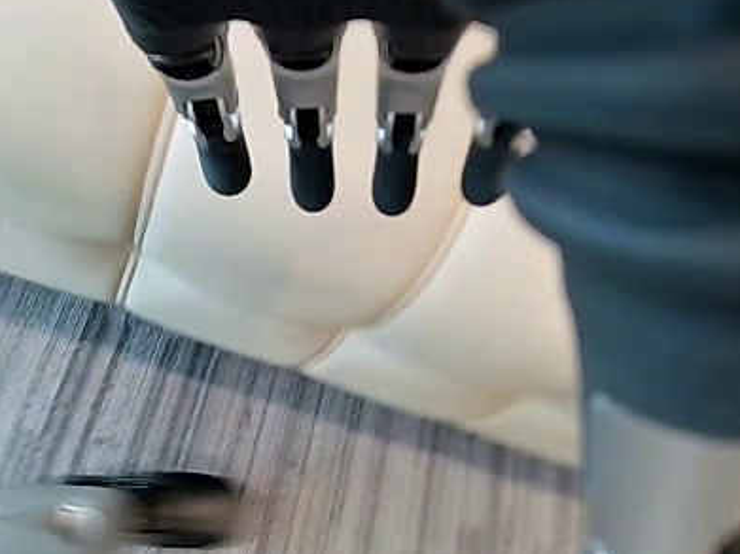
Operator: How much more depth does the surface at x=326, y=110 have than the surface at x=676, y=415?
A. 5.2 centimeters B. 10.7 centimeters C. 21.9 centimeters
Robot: B
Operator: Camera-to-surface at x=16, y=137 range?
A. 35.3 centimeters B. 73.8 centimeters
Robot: A
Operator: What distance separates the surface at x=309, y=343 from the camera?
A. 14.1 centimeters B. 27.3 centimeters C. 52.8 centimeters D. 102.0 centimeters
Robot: C
